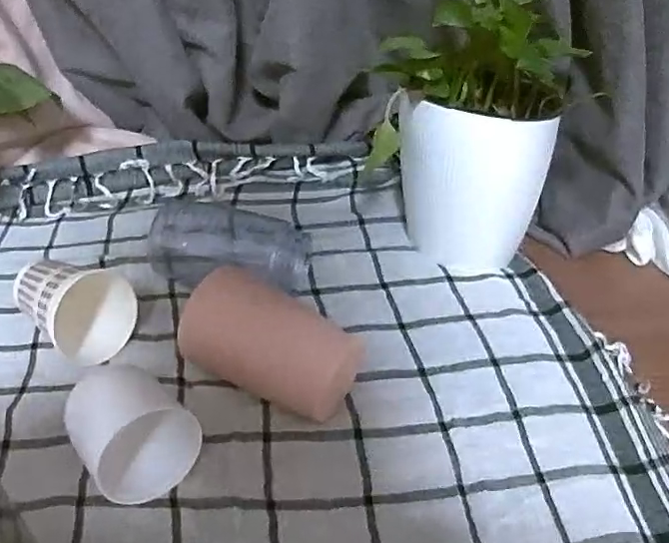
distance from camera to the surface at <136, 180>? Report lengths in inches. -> The camera is 24.7 inches from the surface at <136, 180>.
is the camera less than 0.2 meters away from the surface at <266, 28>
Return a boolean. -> false
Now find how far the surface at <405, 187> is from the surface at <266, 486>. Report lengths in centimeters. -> I get 31.3 centimeters.
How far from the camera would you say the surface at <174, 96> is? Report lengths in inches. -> Approximately 23.9 inches.
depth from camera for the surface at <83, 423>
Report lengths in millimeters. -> Looks like 317 millimeters.
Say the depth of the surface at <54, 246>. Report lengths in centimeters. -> It's roughly 56.7 centimeters from the lens.
